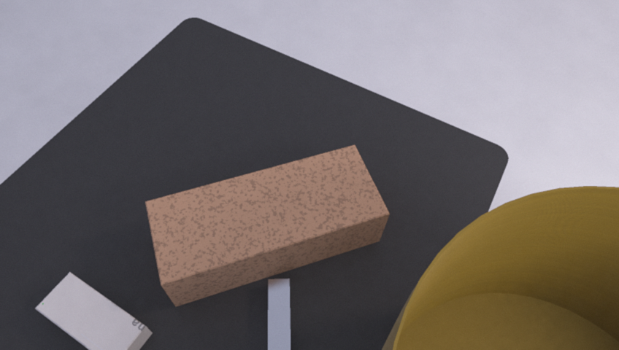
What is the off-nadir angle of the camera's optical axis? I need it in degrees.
33°.
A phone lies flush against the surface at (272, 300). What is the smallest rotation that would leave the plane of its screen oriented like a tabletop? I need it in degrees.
0°.
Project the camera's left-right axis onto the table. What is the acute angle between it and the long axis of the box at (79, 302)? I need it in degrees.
32°.
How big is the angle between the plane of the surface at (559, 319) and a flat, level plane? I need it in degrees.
0°.
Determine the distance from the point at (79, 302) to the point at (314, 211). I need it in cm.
16.6 centimetres.
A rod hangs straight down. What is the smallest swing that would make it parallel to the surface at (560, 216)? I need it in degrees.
1°.
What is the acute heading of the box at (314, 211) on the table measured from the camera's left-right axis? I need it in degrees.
20°.
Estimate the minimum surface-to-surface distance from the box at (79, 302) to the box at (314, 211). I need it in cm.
2.2 centimetres.
